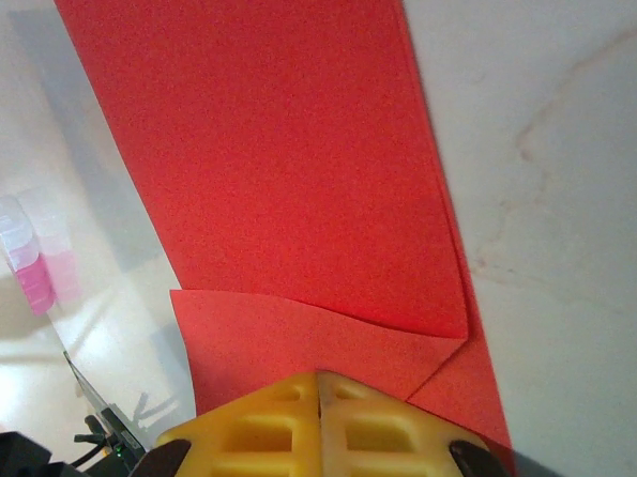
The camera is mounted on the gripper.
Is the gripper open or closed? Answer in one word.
Closed
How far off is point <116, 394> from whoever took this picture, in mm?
Approximately 401 mm
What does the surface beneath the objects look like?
It is a pale, smooth surface with faint brownish, marble-like veins.
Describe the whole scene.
A large red sheet of material lies on a pale, marble-look surface, with its near end folded back over itself. Yellow gripper fingers reach in from the bottom edge over the folded part. At the left are a clear and pink container and, lower down, some dark equipment with a cable.
